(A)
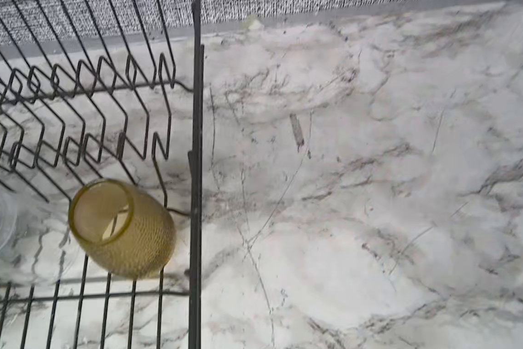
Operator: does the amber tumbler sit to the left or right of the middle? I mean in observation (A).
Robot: Left
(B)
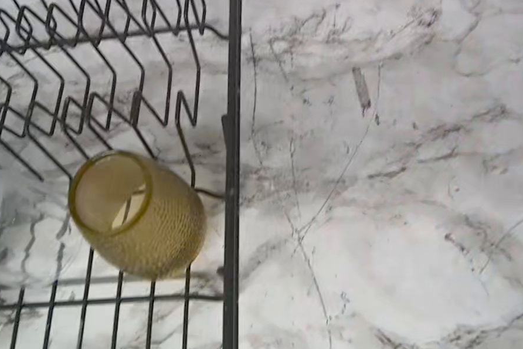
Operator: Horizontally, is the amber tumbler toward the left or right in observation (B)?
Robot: Left
